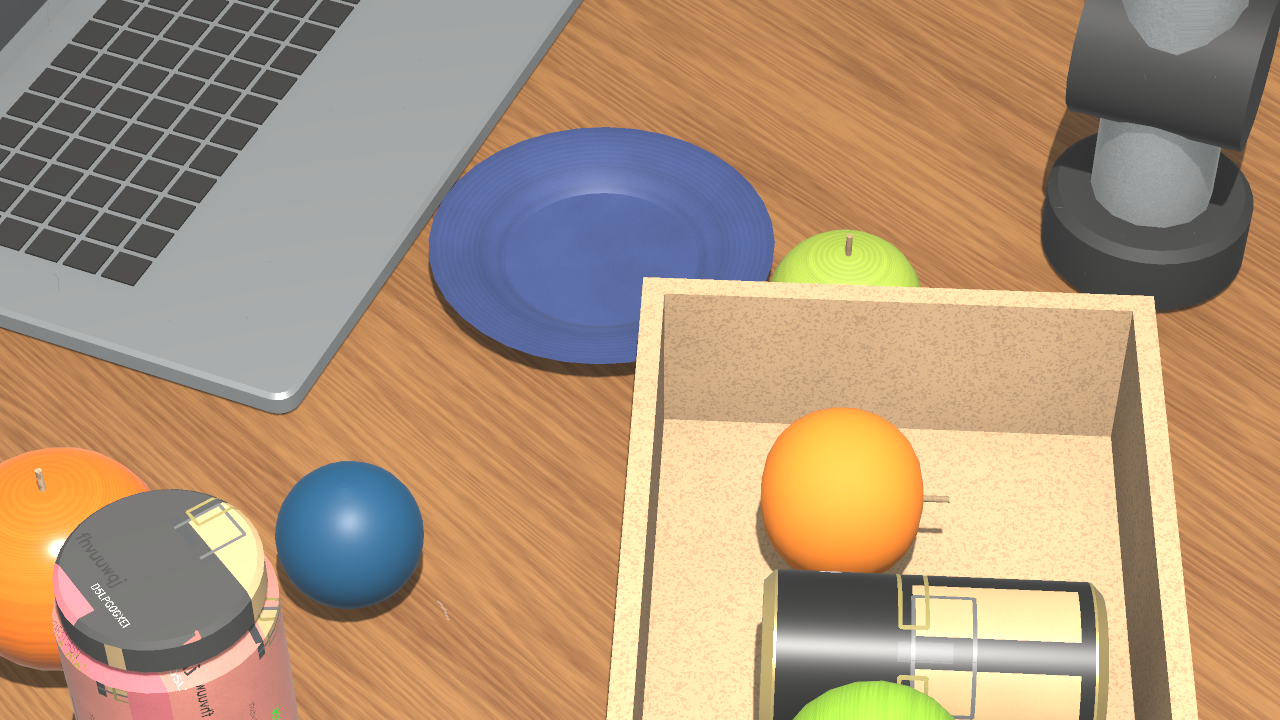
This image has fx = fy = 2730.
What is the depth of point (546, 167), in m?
1.218
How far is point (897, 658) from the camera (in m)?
0.957
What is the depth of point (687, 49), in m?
1.293
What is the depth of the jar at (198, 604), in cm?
87.8
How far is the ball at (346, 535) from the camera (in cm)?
103.3
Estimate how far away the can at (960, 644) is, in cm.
96.0
